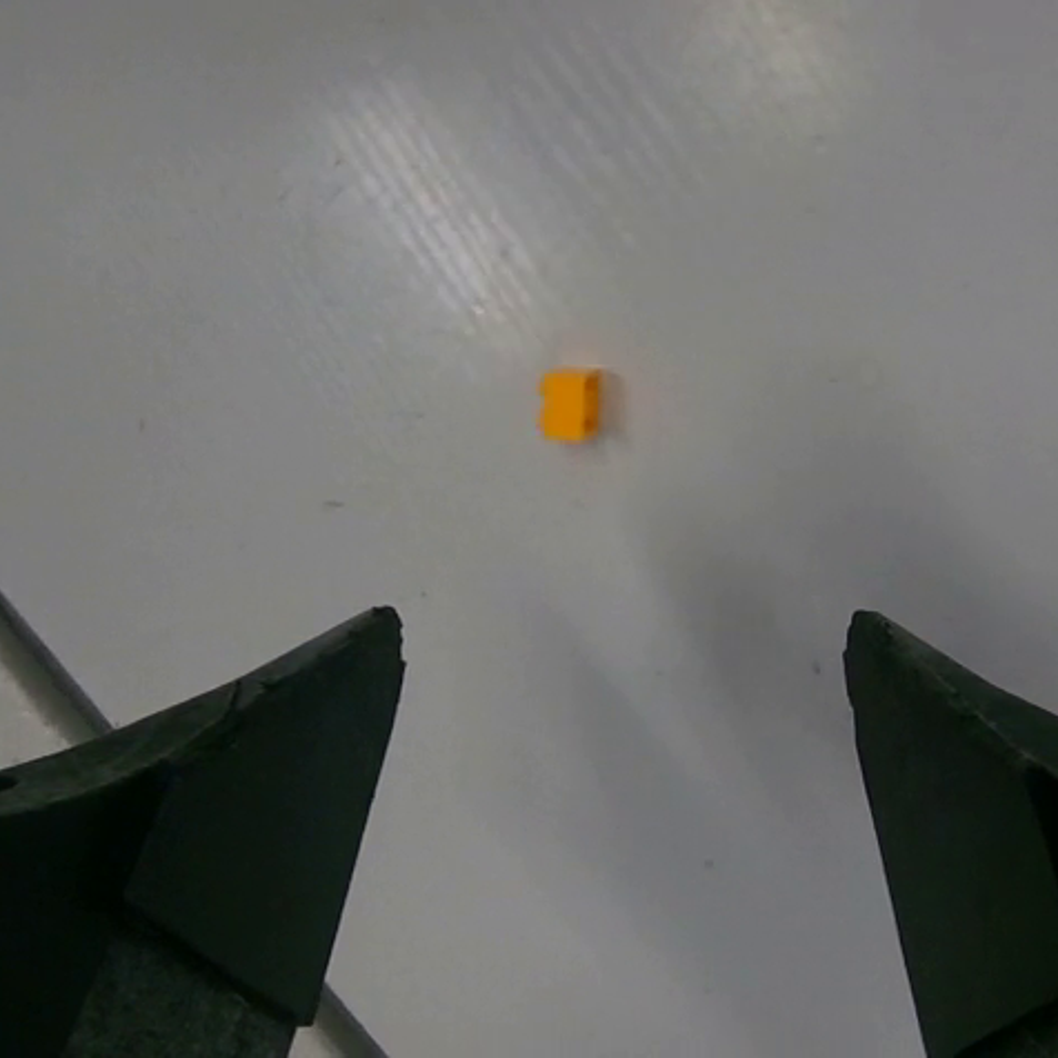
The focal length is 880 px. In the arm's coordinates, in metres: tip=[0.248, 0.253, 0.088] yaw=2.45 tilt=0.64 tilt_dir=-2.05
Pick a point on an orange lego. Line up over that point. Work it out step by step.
Orange lego: at (572, 390)
Going straight down, the gripper lands at: (680, 516)
Gap right in the image ≈ -0.024 m
Gap up in the image ≈ 0.033 m
Image right, in the arm's axes = (cos(yaw), sin(yaw)) = (cos(2.45), sin(2.45)) = (-0.770, 0.638)
Image up, in the arm's axes = (-sin(yaw), cos(yaw)) = (-0.638, -0.770)
Move = gap right * image right + gap up * image up = -0.024 * (-0.770, 0.638) + 0.033 * (-0.638, -0.770) = (-0.003, -0.041) m
Goal = tip + move = (0.248, 0.253) + (-0.003, -0.041) = (0.245, 0.212) m
Distance to move = sqrt((-0.003)^2 + (-0.041)^2) = 0.041 m
Lined up to begin with (within 0.02 m)? 0.041 >= 0.02, so no
